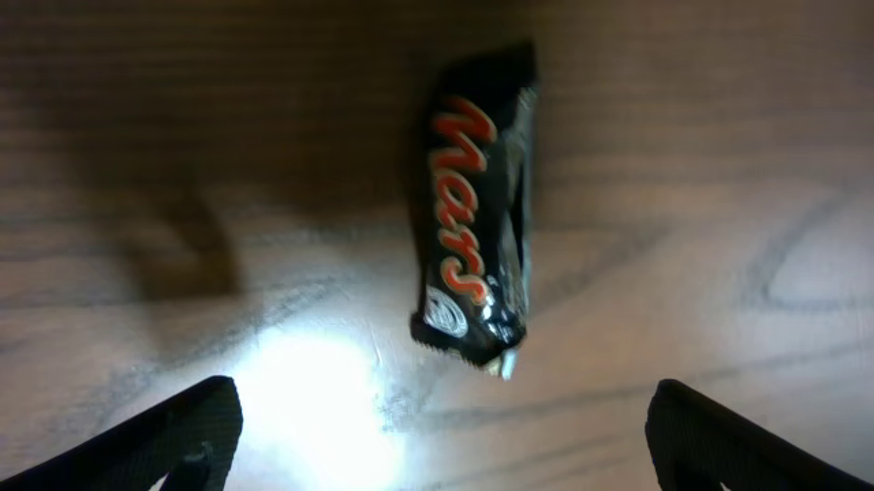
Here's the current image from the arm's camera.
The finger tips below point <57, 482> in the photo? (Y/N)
N

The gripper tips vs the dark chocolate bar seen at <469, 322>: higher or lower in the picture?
lower

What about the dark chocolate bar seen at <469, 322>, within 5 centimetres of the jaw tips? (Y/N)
Y

